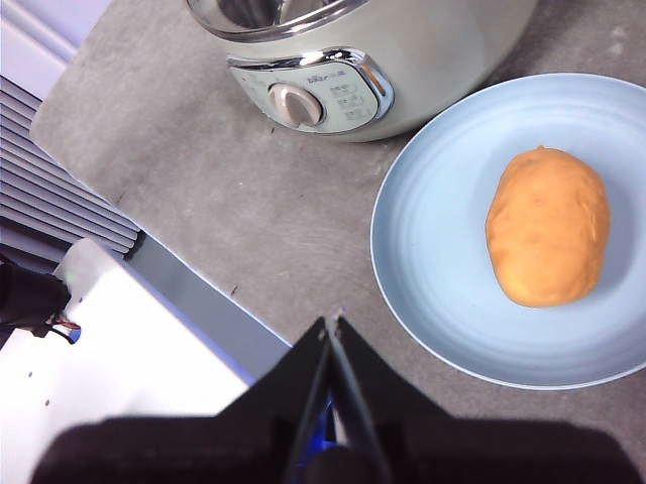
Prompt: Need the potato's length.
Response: Approximately 86 mm.

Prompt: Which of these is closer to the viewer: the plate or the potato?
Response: That would be the potato.

